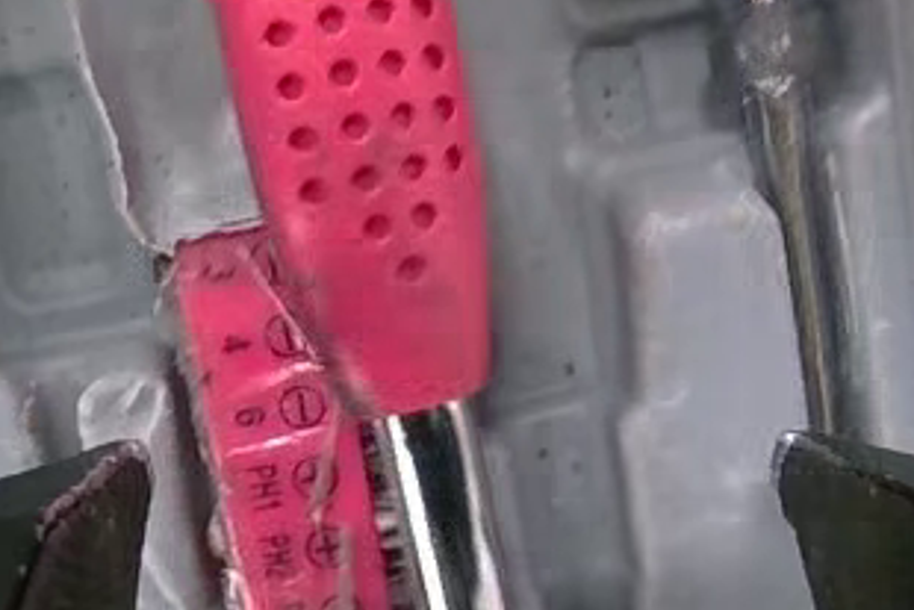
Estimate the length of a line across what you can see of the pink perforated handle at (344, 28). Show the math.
Physical span ≈ 2.2 cm
Edge pixels: (224, 55), (448, 5)
Span in the image = √((448 - 224)² + (55 - 5)²) = 230 px
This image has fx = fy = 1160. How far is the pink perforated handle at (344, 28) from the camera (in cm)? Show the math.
Distance from the camera = focal length · physical span / span in the image = 1160 · 2.2 / 230 = 11.1 cm
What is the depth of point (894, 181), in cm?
11.7
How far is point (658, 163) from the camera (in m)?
0.12
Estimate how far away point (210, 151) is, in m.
0.12
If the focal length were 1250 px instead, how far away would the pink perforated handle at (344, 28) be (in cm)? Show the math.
Distance from the camera = focal length · physical span / span in the image = 1250 · 2.2 / 230 = 12.0 cm
